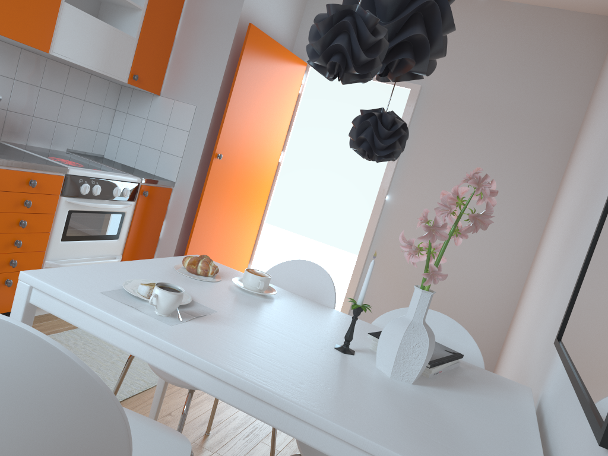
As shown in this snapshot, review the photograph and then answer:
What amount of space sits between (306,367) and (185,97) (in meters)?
2.82

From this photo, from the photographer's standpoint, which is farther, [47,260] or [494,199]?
[47,260]

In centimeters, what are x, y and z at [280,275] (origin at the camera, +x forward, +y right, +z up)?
(218, -3, -22)

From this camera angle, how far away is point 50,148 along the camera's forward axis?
11.4 feet

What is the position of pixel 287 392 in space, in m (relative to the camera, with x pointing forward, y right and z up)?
(1.09, 0.00, -0.35)

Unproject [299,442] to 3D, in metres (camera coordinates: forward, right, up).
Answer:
(1.50, 0.03, -0.63)

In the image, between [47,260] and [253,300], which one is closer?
[253,300]

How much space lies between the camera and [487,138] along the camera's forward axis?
3.79 meters

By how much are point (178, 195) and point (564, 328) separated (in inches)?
107

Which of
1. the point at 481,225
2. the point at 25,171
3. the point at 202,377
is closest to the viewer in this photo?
the point at 202,377

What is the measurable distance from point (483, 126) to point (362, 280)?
145 cm

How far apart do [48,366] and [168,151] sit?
302cm

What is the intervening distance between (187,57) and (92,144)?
0.93m

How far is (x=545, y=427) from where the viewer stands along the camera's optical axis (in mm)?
1383

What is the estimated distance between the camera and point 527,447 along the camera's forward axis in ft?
3.84

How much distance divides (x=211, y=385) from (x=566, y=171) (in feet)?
10.3

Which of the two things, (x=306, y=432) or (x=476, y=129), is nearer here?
(x=306, y=432)

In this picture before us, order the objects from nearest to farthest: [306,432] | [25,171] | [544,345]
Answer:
[306,432] < [544,345] < [25,171]

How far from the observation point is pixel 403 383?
4.39 feet

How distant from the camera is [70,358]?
0.81 metres

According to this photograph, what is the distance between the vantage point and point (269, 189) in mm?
4356

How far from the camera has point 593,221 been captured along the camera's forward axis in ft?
5.72

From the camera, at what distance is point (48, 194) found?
2.73 m
